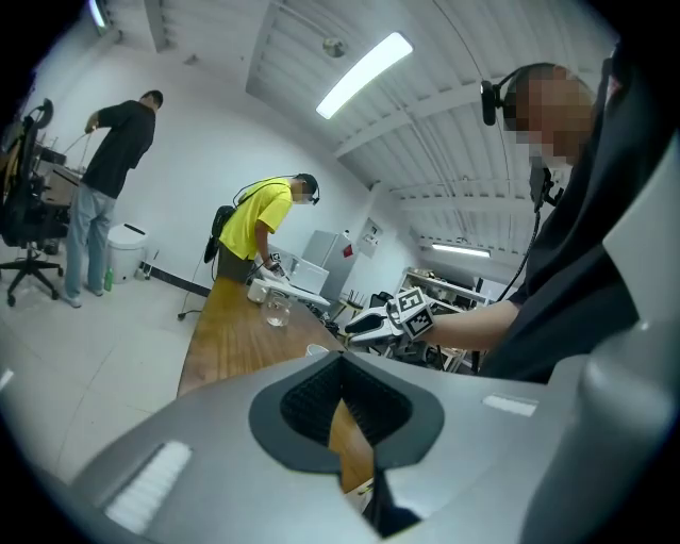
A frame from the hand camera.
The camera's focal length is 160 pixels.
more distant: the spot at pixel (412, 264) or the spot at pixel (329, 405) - The spot at pixel (412, 264).
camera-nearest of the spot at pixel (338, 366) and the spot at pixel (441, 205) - The spot at pixel (338, 366).
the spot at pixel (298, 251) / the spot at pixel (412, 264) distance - 302 cm.
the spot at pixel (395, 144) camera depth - 176 cm.
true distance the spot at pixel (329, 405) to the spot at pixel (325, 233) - 217 cm.
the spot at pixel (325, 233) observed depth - 215 cm.
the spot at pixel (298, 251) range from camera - 231 cm.
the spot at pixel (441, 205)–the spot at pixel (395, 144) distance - 125 cm.
